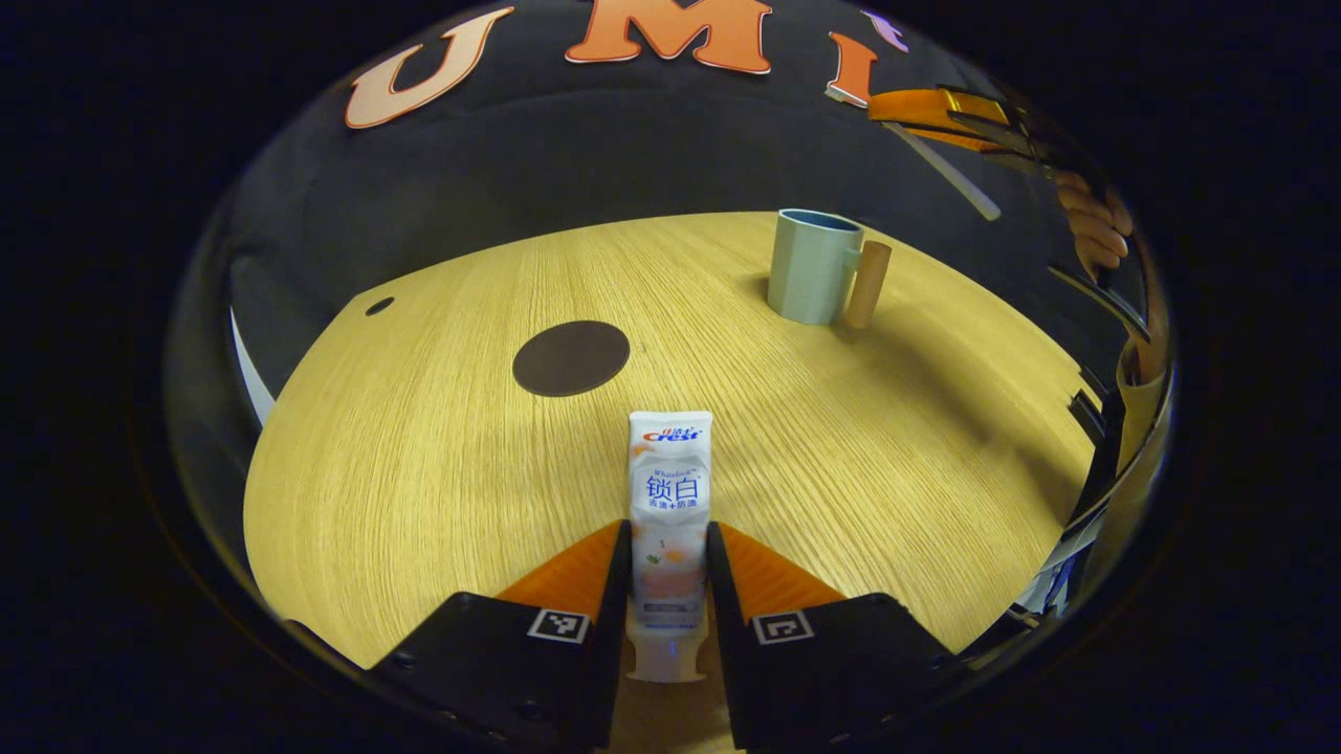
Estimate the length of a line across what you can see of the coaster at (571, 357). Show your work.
Real span ~ 10.1 cm
Opposite edges: (512, 372), (629, 346)
Apparent span = sqrt((629 - 512)**2 + (372 - 346)**2) = 120 px
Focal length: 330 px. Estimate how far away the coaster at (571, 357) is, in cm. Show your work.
Distance = focal length * real span / apparent span = 330 * 10.1 / 120 = 27.8 cm
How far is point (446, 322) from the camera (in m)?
0.33
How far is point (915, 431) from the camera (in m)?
0.20
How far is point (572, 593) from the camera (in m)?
0.08
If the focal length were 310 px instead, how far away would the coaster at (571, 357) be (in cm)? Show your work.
Distance = focal length * real span / apparent span = 310 * 10.1 / 120 = 26.1 cm
